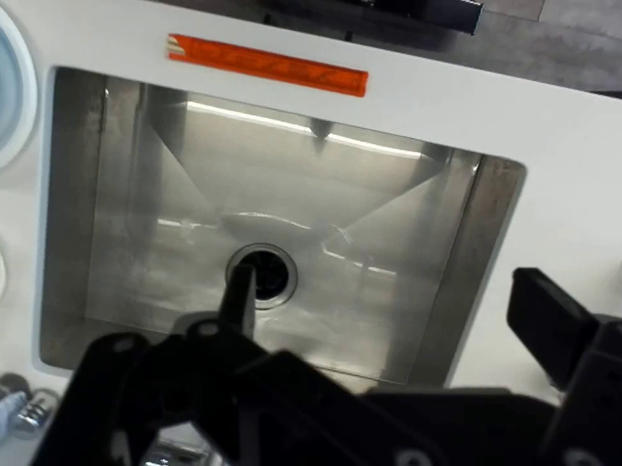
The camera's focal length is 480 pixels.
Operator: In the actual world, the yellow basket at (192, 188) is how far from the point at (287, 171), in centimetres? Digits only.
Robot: Not in frame
Operator: Find the sink. Give the pixel, then the depth in centimetres.
Robot: (275, 175), 71.1 centimetres
Operator: I'm trying to tell which is farther from the camera, the point at (134, 19) or the point at (499, 182).
Robot: point at (499, 182)
